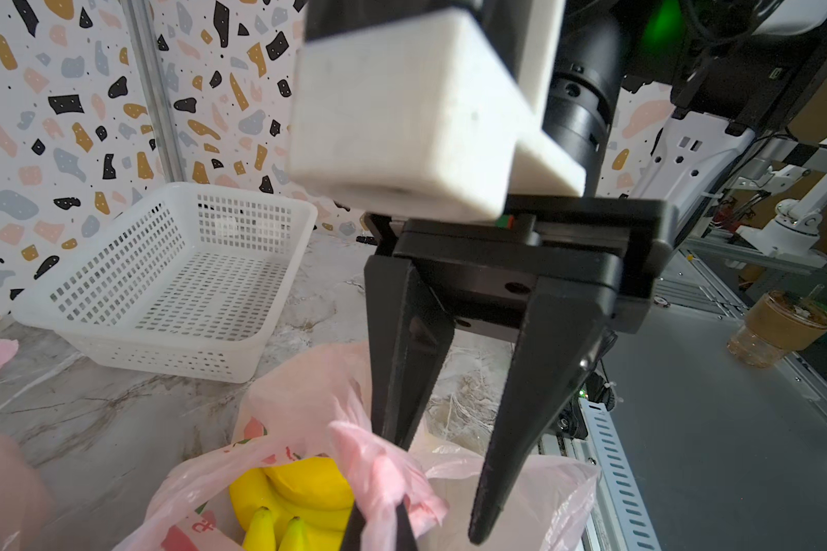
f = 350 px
> How far away from the fingertips is the banana at (300, 500), in metres?
0.24
